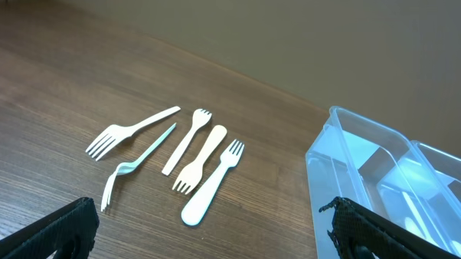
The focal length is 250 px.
Determine if the end effector, advanced 30 cm along its pointing direction, would still be short of the white utensil at pixel x=189, y=177. (yes/no) Answer: no
fingertips to the thin white handle at pixel x=194, y=210, full move in tool frame pls
Measure in centimetres. Number only. Use signs: + is right and up and forward. Answer: (-2.4, -13.8, 13.4)
Determine the left-right offset of the white fork at pixel x=116, y=132 from the fingertips. Measure in centimetres. Number only. Use signs: + is right. Answer: -12.6
